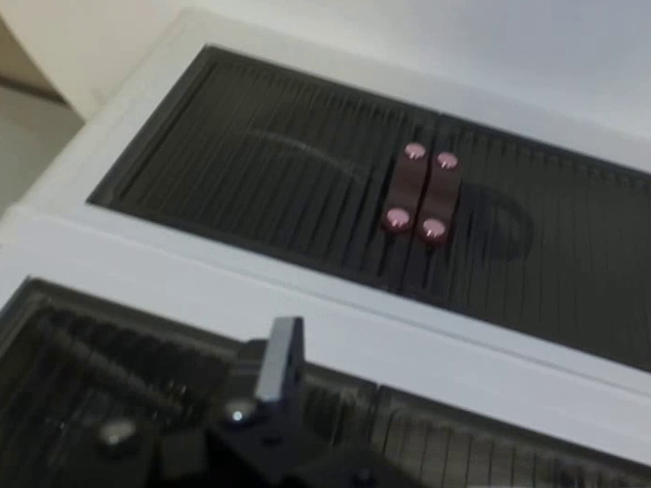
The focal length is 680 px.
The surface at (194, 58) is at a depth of 56.7 cm.
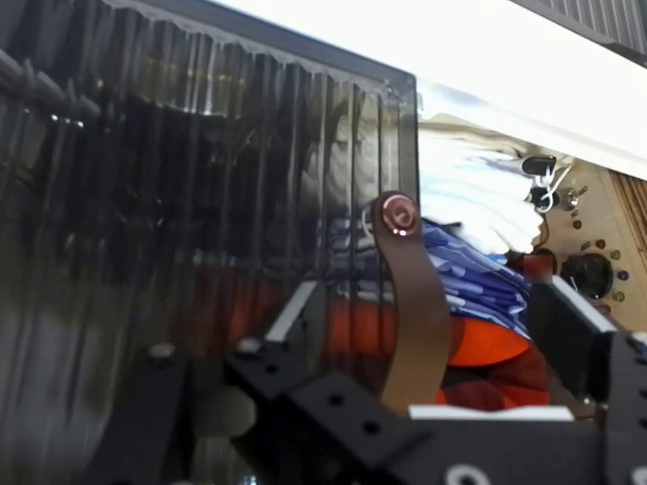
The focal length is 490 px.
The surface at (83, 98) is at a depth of 16.7 cm.
